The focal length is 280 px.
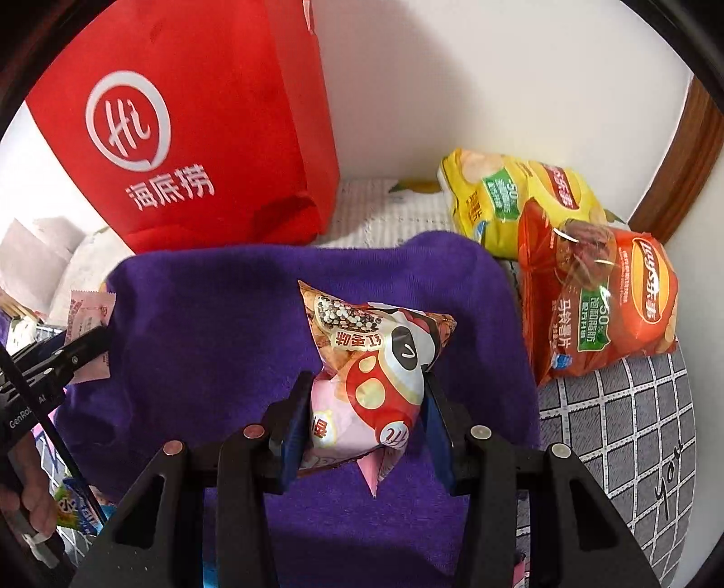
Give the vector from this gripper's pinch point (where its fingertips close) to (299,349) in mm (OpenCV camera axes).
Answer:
(-45, -9, 47)

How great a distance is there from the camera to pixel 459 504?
121 mm

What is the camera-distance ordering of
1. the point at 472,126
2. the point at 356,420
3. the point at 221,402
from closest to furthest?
the point at 356,420, the point at 221,402, the point at 472,126

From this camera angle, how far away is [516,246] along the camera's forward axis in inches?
7.17

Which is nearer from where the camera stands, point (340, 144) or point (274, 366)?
point (274, 366)

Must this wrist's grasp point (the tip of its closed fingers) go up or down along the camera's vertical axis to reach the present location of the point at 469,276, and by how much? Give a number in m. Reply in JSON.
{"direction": "up", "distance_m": 0.056}

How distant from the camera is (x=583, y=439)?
133 millimetres

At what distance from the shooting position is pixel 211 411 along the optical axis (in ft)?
0.524

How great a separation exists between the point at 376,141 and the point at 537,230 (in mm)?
179

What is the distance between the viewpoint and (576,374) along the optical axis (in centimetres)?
14.3

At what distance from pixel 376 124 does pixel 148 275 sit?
25.5 cm

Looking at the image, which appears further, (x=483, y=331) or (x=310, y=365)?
(x=310, y=365)

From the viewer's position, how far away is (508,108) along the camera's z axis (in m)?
0.195

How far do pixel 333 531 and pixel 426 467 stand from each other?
6.8 cm

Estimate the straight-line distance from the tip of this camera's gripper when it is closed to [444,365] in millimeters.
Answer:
52

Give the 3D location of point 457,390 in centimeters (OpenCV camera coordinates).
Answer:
(5.1, 4.8, 14.9)

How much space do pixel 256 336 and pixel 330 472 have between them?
0.102 meters

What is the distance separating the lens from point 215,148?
5.03 inches

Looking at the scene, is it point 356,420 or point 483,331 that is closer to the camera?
point 356,420

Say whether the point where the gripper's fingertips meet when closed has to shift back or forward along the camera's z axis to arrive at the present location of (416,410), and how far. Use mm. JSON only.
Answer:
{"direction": "back", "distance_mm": 37}

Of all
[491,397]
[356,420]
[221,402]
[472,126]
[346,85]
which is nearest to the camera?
[356,420]

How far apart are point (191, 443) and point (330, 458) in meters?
0.134

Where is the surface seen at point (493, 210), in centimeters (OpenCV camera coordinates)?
(8.9, -6.9, 17.5)

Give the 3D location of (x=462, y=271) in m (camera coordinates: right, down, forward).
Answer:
(0.058, -0.022, 0.164)

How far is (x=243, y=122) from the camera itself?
0.116 m

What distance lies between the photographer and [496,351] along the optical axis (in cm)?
13.9

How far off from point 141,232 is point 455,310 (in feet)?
0.919
